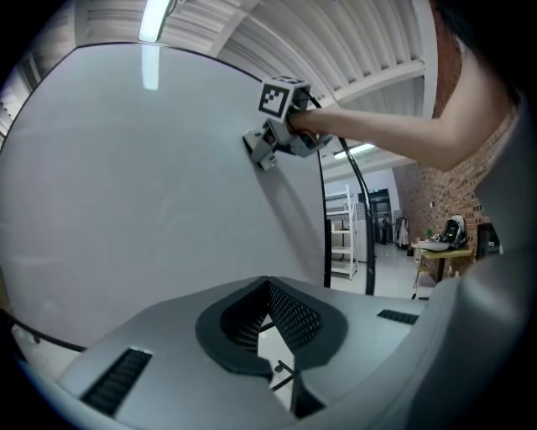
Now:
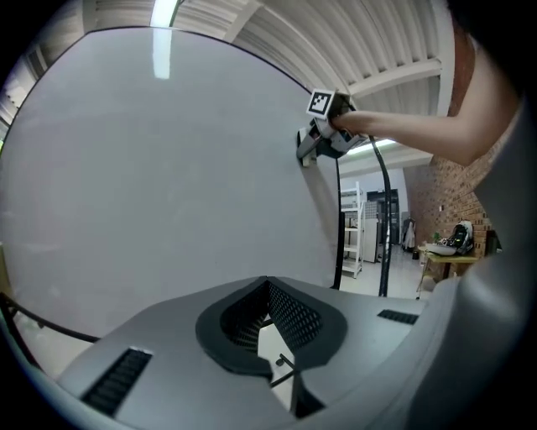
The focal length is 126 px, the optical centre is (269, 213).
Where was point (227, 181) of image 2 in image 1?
[210, 194]
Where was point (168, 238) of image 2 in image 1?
[156, 250]
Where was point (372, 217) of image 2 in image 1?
[363, 218]
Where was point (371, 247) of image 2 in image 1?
[364, 247]
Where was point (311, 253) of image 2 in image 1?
[297, 258]
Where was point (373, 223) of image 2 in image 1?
[364, 224]
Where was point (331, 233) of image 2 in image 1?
[318, 237]
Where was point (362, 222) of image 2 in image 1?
[355, 223]
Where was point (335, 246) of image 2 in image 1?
[322, 249]
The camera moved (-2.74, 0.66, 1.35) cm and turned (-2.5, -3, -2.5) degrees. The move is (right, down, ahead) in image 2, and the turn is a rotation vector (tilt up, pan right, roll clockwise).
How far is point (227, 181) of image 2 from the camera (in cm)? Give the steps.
Match in image 1: (210, 194)
Lens distortion: small
Without the rotation = (210, 194) rotated by (2.5, 3, 2.5) degrees = (218, 186)
Disparity in x = 218 - 227 = -9 px, too small to triangulate
Estimated depth ~ 24.8 cm
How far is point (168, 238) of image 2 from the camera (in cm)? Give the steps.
Match in image 1: (156, 250)
Lens distortion: too large to triangulate
Estimated depth ~ 18.6 cm
